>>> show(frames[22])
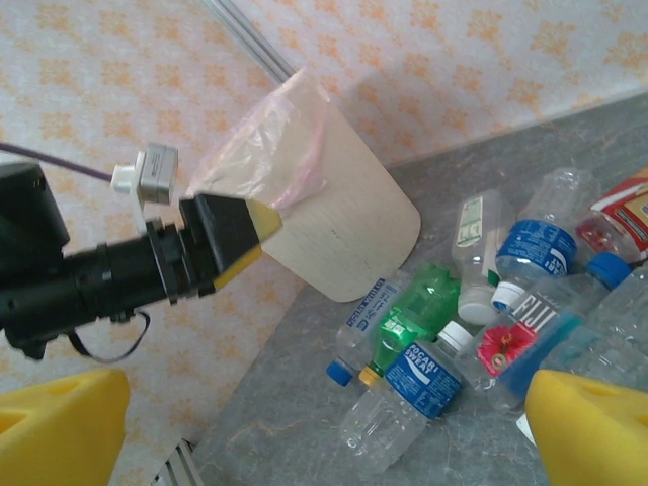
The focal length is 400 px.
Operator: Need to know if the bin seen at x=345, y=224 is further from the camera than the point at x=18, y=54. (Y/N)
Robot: N
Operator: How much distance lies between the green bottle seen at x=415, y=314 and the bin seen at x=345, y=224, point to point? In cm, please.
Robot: ~17.5 cm
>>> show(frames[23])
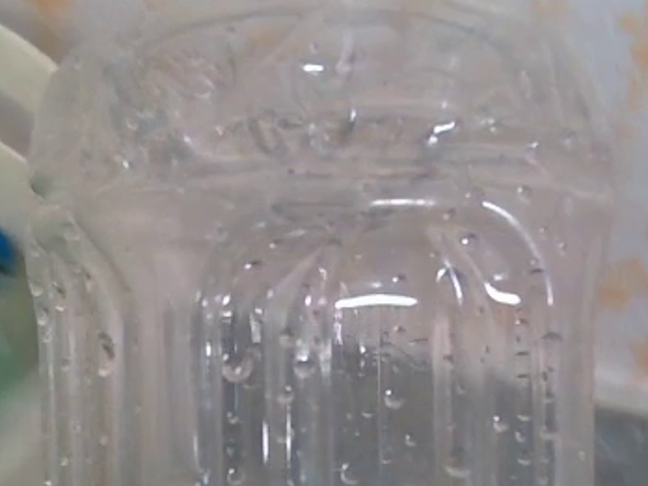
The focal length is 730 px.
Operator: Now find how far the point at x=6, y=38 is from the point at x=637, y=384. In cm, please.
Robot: ~55.6 cm
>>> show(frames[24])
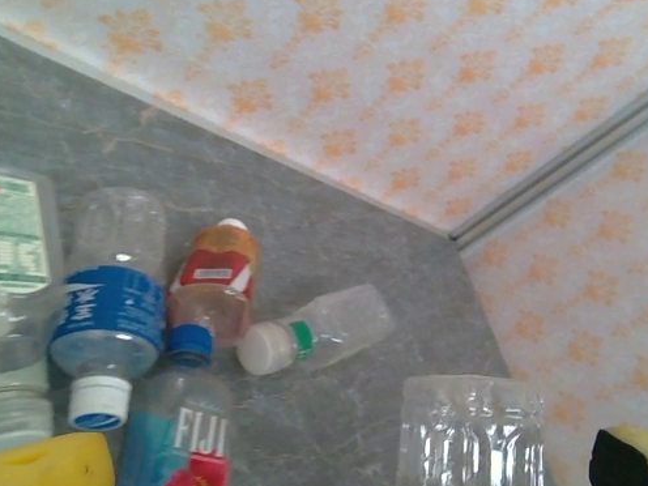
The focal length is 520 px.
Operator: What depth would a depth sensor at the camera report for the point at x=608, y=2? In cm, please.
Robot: ~60.4 cm
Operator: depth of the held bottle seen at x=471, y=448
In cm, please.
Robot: ~20.7 cm
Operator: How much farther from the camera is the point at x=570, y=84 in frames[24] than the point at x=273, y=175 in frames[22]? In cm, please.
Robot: 20.4 cm
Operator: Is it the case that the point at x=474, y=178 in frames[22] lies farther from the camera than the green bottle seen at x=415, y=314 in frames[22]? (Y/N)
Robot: Y
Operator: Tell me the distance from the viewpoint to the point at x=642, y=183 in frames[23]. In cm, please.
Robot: ~49.0 cm
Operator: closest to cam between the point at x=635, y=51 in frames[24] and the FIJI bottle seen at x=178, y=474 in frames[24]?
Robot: The FIJI bottle seen at x=178, y=474 in frames[24]
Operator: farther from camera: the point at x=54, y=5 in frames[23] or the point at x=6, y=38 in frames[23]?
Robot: The point at x=54, y=5 in frames[23]
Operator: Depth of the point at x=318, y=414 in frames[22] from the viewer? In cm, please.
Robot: ~52.3 cm
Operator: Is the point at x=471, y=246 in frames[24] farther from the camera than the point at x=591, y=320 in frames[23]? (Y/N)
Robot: Y
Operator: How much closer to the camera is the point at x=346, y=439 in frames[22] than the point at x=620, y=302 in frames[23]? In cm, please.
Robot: 16.4 cm
